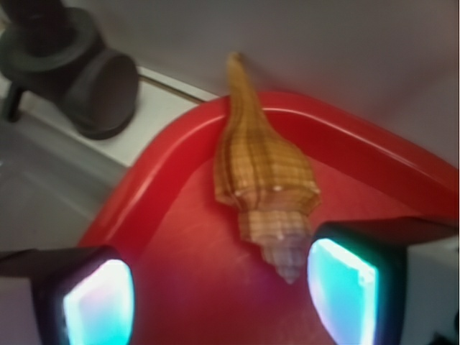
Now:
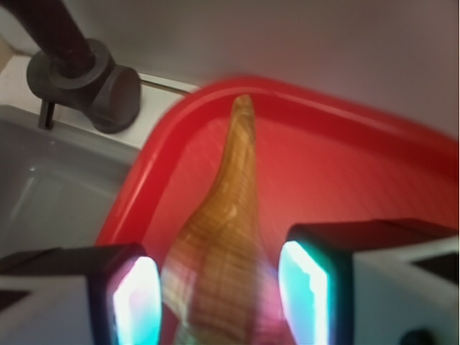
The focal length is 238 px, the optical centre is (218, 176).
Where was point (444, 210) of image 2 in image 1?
out of view
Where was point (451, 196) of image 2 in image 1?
out of view
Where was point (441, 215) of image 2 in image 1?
out of view
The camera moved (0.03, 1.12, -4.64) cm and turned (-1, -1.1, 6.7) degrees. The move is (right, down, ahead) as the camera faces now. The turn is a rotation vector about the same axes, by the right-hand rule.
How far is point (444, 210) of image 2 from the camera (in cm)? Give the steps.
Match in image 1: out of view, so can't triangulate
Depth ≈ 13.0 cm
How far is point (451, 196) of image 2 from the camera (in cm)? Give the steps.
Match in image 1: out of view, so can't triangulate
Depth ≈ 13.2 cm
